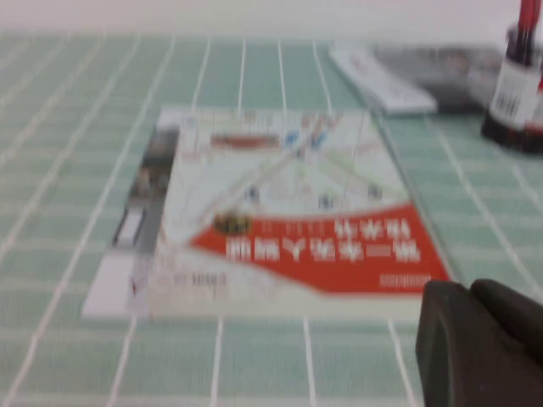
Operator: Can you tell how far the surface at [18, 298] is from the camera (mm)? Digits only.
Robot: 307
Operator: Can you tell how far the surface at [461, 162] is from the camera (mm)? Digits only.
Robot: 460
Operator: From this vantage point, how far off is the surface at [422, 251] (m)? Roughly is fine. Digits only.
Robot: 0.32
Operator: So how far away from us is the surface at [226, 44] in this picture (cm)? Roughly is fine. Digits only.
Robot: 73
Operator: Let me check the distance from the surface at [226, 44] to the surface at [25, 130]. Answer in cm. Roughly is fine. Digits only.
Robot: 33
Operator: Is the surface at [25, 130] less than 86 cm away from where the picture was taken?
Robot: Yes.
